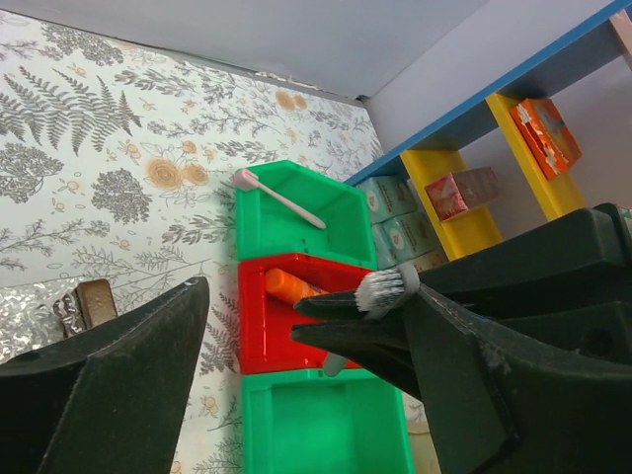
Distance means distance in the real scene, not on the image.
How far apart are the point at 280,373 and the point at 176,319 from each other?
27.9cm

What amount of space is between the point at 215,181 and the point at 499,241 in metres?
0.46

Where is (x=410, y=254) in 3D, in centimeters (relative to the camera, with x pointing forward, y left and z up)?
(59.6, -15.7, -2.1)

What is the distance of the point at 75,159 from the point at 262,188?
0.20 m

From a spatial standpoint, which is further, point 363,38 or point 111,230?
point 363,38

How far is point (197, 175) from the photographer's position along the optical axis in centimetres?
46.9

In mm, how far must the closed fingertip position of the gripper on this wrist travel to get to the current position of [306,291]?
305

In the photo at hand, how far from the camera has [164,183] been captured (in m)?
0.43

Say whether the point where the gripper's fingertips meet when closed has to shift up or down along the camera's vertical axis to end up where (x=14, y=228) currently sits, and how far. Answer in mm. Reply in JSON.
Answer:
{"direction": "up", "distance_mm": 28}

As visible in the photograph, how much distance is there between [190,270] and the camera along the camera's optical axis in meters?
0.41

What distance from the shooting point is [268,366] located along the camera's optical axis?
0.38 meters

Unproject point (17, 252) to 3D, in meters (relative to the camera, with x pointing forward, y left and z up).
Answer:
(0.317, 0.241, -0.010)

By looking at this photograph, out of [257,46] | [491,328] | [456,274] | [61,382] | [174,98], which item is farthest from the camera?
[257,46]

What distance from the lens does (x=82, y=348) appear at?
81 millimetres

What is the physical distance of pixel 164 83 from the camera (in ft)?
1.61

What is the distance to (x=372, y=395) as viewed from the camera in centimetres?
46.5

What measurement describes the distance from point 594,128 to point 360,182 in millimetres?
358

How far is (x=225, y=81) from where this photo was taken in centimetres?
57.0

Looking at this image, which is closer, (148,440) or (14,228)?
(148,440)

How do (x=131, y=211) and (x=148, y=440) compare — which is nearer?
(x=148, y=440)

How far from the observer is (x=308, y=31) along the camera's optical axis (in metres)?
0.62

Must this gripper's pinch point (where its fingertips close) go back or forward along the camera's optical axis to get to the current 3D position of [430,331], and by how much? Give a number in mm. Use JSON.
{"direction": "back", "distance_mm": 35}

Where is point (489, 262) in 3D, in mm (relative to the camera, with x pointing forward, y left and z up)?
(147, -69, -8)

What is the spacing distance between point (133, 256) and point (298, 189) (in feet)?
0.73

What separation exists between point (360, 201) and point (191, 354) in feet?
1.42

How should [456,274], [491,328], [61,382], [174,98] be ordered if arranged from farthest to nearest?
[174,98]
[456,274]
[491,328]
[61,382]

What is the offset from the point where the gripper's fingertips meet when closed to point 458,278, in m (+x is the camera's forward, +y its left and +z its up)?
(0.002, -0.060, 0.003)
